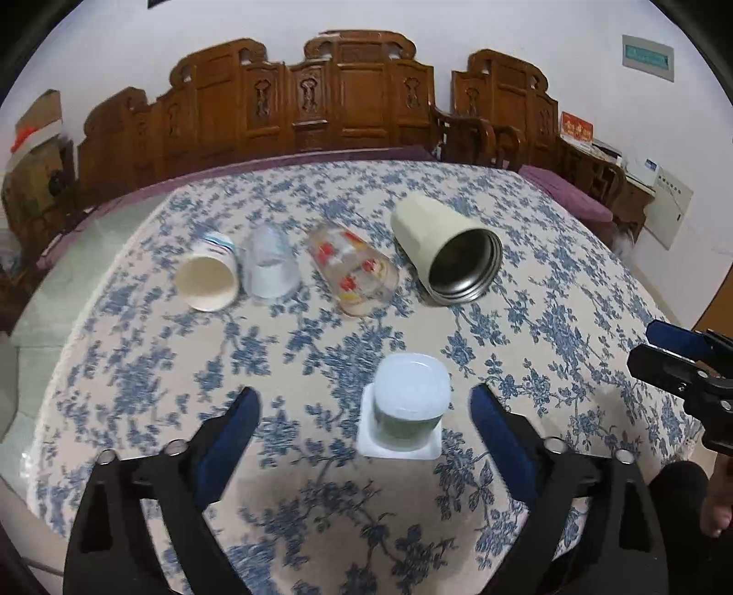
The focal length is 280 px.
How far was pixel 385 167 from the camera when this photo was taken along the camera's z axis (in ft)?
2.008

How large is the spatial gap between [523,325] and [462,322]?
0.242ft

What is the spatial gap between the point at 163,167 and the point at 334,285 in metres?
1.471

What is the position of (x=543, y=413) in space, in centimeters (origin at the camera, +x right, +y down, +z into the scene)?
(15.6, 9.0, 19.9)

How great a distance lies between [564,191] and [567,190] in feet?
0.226

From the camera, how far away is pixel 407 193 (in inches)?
19.61

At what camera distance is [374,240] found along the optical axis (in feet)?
1.228

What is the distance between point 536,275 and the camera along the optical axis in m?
0.335

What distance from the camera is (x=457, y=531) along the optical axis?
140 mm

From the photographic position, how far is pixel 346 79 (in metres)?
0.964

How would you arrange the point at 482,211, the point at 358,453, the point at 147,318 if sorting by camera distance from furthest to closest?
the point at 482,211 → the point at 147,318 → the point at 358,453

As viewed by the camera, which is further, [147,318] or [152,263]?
[152,263]

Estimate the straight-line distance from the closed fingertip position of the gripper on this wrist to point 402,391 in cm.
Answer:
3.5

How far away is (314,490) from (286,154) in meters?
1.340

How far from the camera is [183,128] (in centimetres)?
95.1

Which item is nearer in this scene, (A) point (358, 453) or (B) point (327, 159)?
(A) point (358, 453)

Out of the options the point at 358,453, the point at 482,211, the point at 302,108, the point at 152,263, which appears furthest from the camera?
the point at 302,108

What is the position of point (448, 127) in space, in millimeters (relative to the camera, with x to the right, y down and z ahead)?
(337, -745, 934)

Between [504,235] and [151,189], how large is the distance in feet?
4.884

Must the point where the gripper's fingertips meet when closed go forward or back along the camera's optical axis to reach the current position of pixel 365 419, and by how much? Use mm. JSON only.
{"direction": "forward", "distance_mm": 73}

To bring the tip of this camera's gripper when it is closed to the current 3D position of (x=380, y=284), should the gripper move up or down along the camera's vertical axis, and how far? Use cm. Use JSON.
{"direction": "up", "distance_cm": 6.3}

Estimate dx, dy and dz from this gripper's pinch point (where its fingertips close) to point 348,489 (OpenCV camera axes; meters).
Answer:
(-0.011, 0.088, 0.034)

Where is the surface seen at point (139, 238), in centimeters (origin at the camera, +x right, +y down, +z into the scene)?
(-44.8, -14.3, 40.8)

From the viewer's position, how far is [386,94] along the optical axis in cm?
102.3

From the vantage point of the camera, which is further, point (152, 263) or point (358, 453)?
point (152, 263)

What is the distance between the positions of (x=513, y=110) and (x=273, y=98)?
122.2 centimetres

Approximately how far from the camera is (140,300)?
28.9 centimetres
